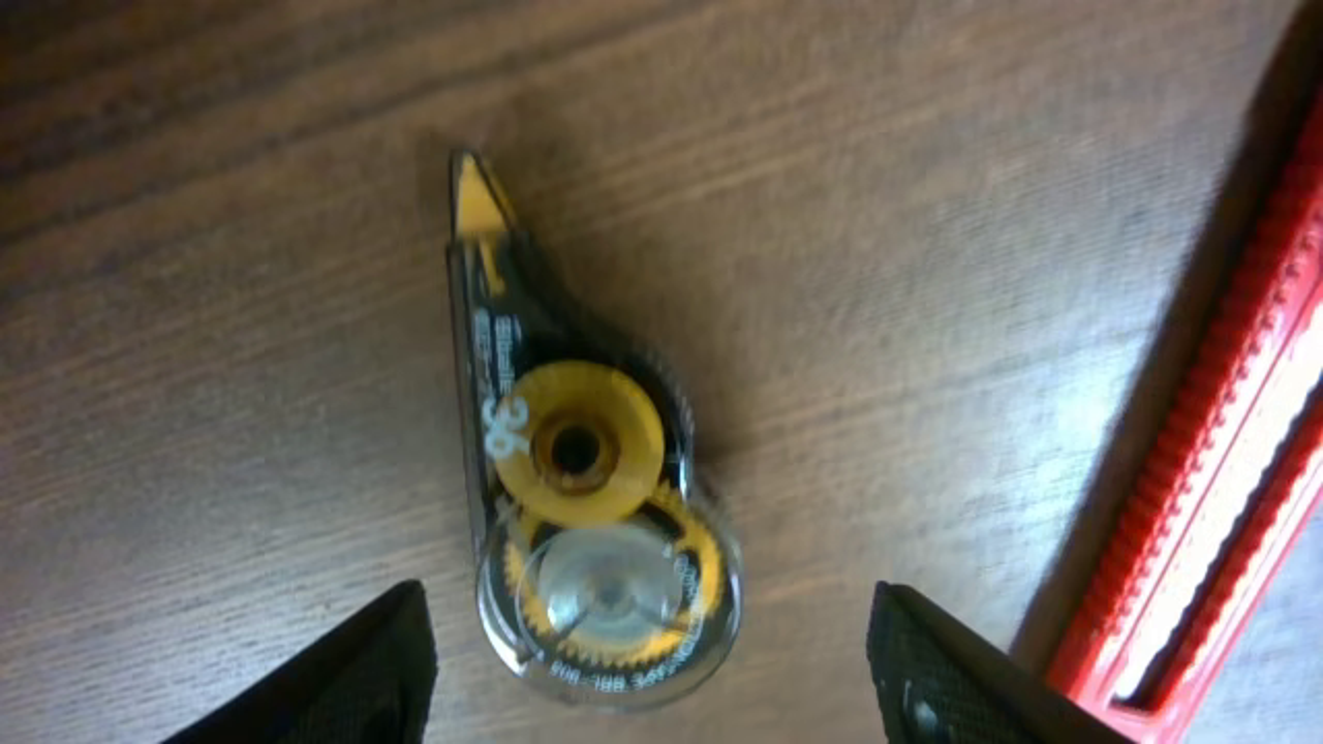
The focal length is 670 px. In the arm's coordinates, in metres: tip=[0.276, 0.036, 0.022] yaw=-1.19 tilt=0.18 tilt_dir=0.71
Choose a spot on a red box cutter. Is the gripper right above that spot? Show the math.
Red box cutter: pixel (1233, 468)
Where the gripper would land: (662, 542)
Offset right in the image ≈ 0.094 m
Offset up in the image ≈ 0.014 m
Image right, in the arm's axes = (cos(yaw), sin(yaw)) = (cos(-1.19), sin(-1.19)) = (0.372, -0.928)
Image up, in the arm's axes = (-sin(yaw), cos(yaw)) = (0.928, 0.372)
Move = offset right × image right + offset up × image up = 0.094 × (0.372, -0.928) + 0.014 × (0.928, 0.372) = (0.048, -0.082) m
Target = tip + move = (0.276, 0.036) + (0.048, -0.082) = (0.324, -0.046) m
Distance to move = √(0.048² + (-0.082)²) = 0.095 m
Lined up (within 0.02 m)? 0.095 ≥ 0.02, so no
